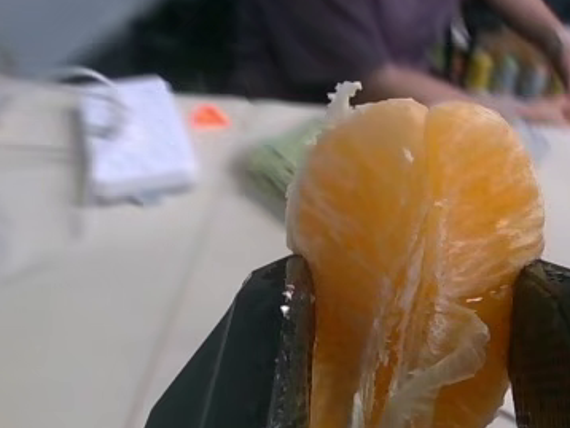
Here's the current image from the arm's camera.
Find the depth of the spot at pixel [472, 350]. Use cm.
9.0 centimetres
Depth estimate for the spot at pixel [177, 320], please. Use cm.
44.1 centimetres
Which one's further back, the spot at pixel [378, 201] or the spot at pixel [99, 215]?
the spot at pixel [99, 215]
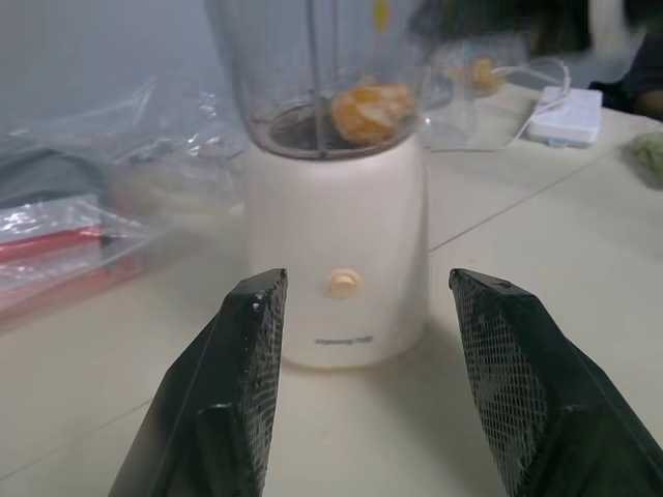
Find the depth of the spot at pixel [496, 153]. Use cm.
54.3 centimetres
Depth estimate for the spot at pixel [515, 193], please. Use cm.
46.1 centimetres
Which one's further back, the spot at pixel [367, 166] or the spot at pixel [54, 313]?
the spot at pixel [54, 313]
